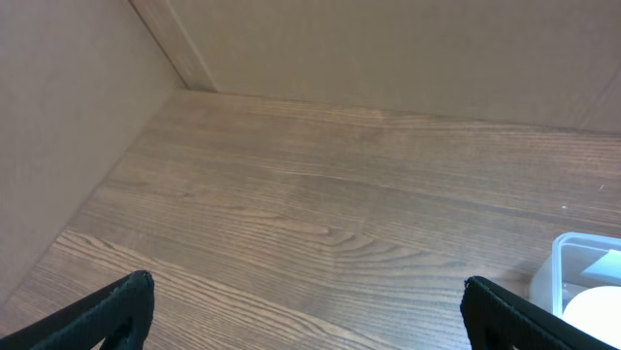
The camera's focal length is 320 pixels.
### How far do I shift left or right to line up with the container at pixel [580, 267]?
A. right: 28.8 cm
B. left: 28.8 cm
A

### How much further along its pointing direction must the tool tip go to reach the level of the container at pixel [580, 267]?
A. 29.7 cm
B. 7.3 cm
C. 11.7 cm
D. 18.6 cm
D

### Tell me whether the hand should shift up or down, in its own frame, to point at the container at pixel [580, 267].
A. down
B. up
A

